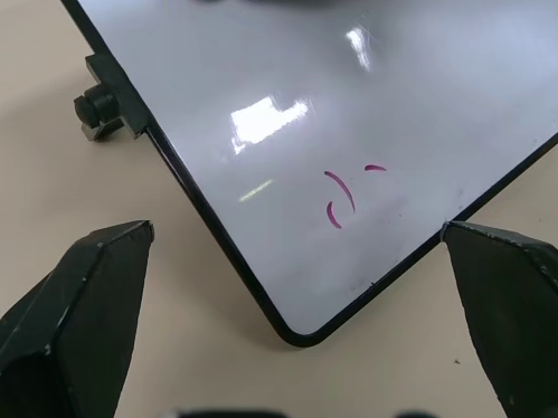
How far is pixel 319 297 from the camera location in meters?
0.168

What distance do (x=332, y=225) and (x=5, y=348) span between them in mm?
131

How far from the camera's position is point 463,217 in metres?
0.193

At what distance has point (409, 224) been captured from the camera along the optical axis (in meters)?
0.185

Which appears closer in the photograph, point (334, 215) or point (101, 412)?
point (101, 412)

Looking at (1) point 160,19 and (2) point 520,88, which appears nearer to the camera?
(1) point 160,19

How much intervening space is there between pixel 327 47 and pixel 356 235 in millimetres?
79

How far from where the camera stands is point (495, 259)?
87mm

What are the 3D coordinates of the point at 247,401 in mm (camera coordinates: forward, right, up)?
(159, -11, -69)

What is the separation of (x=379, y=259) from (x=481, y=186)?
0.203 ft

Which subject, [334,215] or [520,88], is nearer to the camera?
[334,215]

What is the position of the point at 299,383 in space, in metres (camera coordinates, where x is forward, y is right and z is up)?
(0.162, 0.007, -0.064)

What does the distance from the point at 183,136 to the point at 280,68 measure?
4.9 cm

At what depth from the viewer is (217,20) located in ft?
0.555

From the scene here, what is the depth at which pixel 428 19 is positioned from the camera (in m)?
0.202

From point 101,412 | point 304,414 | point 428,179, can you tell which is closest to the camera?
point 101,412

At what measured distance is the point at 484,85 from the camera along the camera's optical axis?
0.681ft

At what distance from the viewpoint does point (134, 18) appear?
6.26 inches

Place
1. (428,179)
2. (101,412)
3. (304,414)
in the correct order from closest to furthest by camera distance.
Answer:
(101,412), (304,414), (428,179)

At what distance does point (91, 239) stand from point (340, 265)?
0.362 feet

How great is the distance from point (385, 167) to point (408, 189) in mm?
14

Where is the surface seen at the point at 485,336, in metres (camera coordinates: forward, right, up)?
(0.089, 0.041, -0.025)

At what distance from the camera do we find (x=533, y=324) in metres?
0.075
